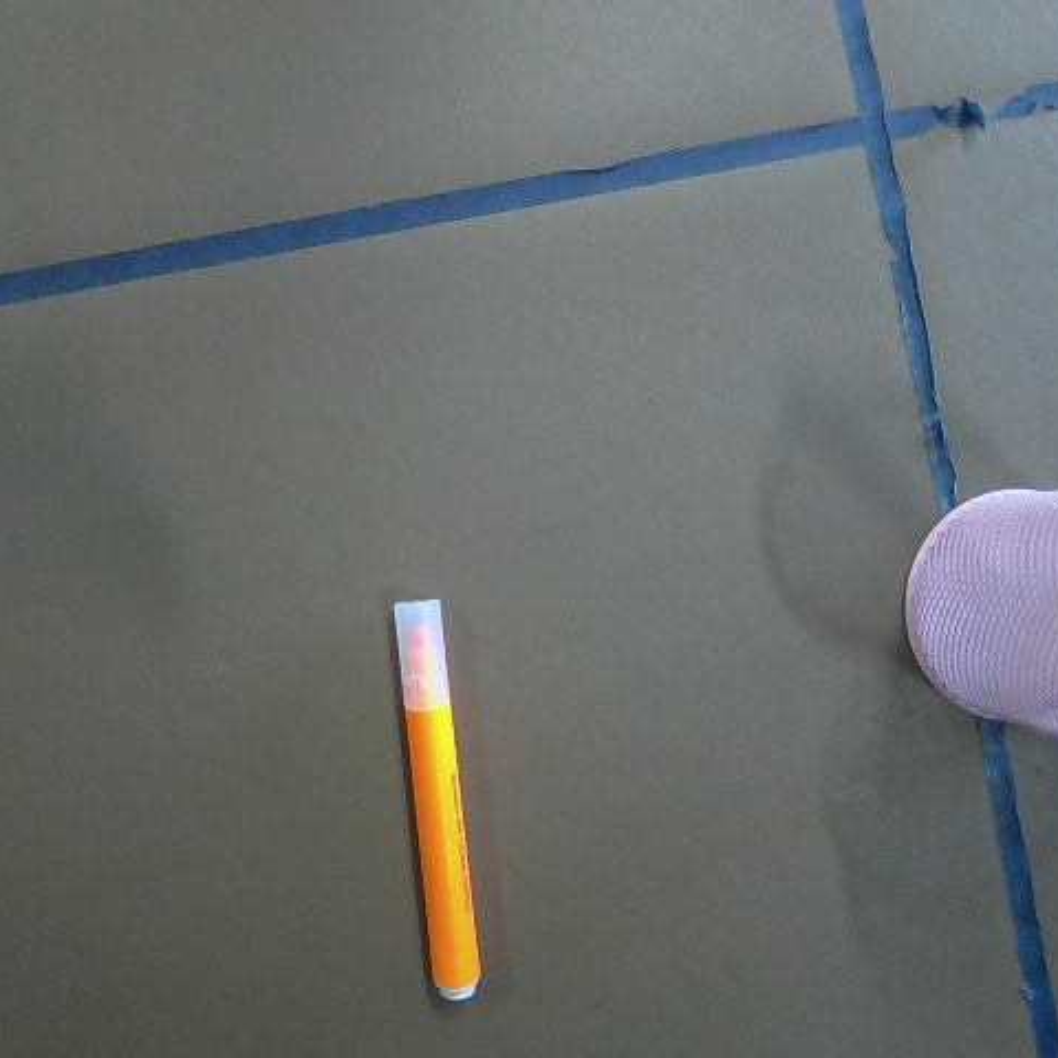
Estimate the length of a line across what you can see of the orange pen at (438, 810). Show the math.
True size ≈ 13.3 cm
Edges: (417, 603), (459, 1000)
Size in the image = √((459 − 417)² + (1000 − 603)²) = 399 px
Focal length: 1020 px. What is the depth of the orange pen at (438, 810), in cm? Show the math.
Distance from the camera = focal length × true size ÷ size in the image = 1020 × 13.3 ÷ 399 = 34.0 cm
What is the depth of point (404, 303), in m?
0.35
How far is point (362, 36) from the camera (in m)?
0.35
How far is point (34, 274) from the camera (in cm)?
33.9
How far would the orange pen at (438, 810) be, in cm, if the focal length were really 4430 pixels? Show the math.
Distance from the camera = focal length × true size ÷ size in the image = 4430 × 13.3 ÷ 399 = 147.7 cm
